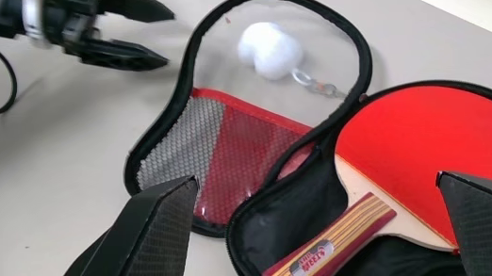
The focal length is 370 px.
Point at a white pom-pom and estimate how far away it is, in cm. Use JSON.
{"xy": [266, 47], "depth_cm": 35.5}
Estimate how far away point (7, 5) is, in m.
0.310
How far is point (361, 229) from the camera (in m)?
0.245
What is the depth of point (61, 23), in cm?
31.9
